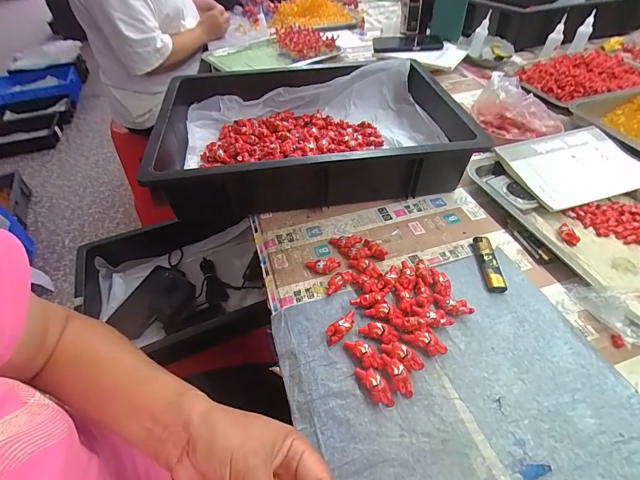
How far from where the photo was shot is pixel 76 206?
165.4 centimetres

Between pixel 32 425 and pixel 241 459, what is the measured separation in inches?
5.13

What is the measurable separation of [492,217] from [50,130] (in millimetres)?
2790

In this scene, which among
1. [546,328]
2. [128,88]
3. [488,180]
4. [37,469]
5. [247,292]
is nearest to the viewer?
[37,469]

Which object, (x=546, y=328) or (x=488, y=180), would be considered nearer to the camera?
(x=546, y=328)

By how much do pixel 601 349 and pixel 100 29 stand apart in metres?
1.38

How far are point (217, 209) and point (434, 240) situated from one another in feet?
1.00

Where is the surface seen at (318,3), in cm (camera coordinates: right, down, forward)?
(-0.5, -82.9, 118.5)

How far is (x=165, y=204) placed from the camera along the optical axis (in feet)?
4.65

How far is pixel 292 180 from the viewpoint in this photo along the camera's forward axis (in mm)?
445

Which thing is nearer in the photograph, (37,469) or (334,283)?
(37,469)

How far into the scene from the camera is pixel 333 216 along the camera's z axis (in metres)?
0.48

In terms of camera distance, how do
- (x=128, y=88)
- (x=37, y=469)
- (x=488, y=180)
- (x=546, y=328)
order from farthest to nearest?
(x=128, y=88)
(x=488, y=180)
(x=546, y=328)
(x=37, y=469)

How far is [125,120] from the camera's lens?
115.5 cm

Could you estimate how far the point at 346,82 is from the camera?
0.64m

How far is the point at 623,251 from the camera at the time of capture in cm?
42.3

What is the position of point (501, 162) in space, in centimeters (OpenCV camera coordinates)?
(27.9, -11.9, 51.9)

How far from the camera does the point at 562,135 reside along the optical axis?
1.783ft

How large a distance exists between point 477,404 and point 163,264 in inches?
27.23

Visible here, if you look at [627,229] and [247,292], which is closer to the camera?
[627,229]

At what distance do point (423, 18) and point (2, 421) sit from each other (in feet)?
3.47

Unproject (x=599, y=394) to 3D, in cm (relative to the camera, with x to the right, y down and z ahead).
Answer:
(25.6, 14.1, 30.9)

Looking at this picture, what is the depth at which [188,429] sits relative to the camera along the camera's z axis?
247mm
